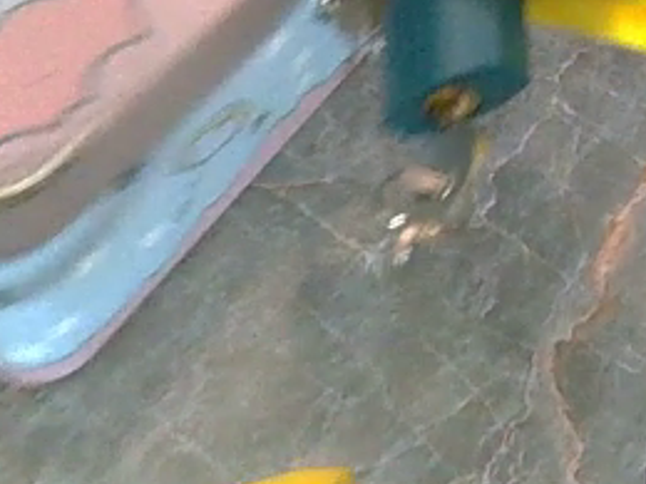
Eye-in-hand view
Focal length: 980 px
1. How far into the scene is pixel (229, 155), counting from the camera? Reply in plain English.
It's about 178 mm away.
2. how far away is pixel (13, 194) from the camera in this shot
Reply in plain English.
Pixel (13, 194) sits about 124 mm away.
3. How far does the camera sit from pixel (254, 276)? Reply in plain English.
202 mm.
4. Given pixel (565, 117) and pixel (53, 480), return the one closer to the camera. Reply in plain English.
pixel (53, 480)
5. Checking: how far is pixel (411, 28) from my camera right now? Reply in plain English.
Looks like 141 mm.
